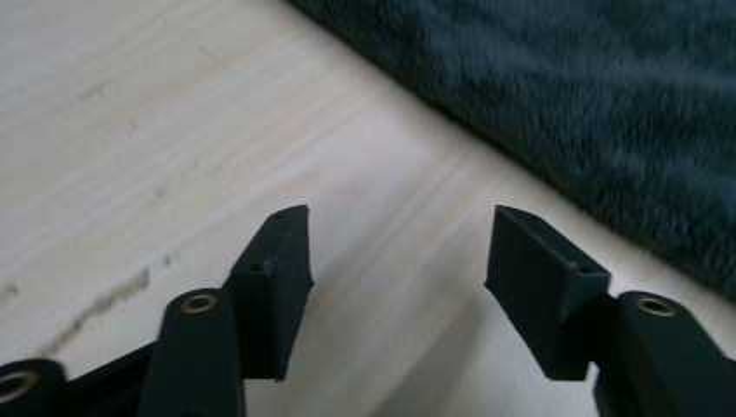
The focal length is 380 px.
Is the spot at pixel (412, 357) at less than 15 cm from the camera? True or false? true
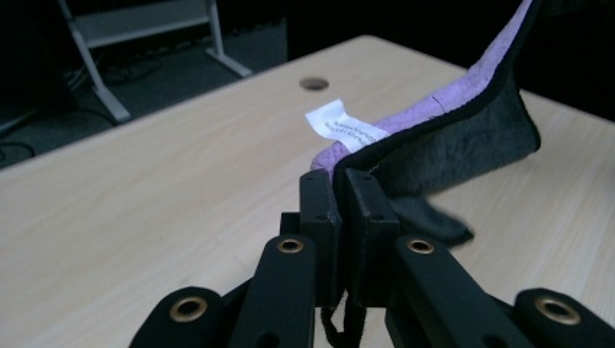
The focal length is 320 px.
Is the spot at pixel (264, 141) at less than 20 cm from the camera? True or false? false
